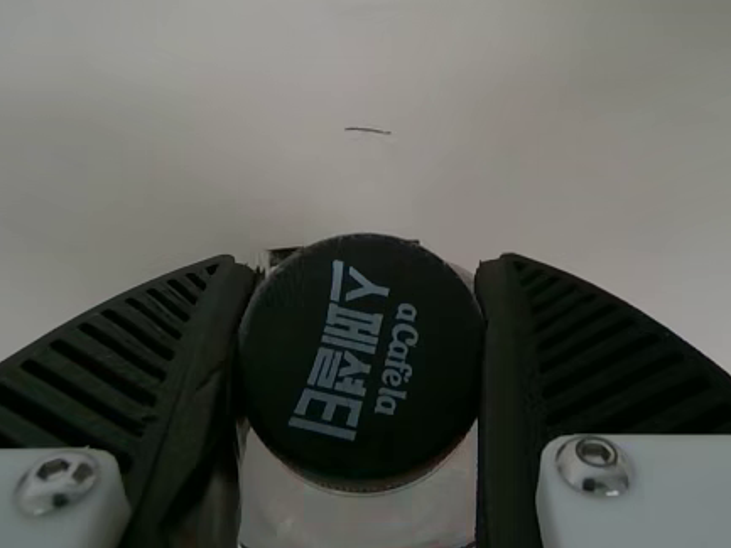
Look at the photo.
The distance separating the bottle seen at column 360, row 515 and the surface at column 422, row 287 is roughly 1.5 inches.
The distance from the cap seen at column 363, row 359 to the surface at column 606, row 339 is 1.4 inches.
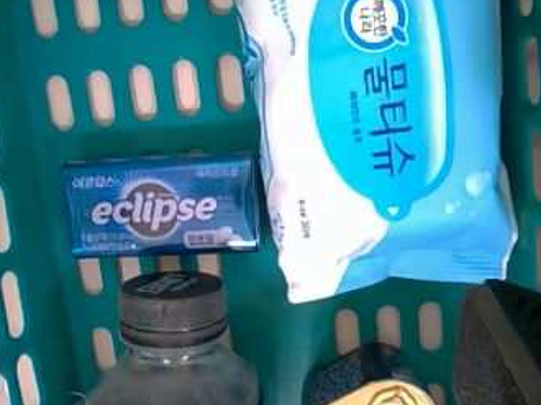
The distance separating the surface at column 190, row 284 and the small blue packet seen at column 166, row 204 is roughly 1.3 inches.
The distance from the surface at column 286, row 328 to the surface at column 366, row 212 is 3.2 inches.
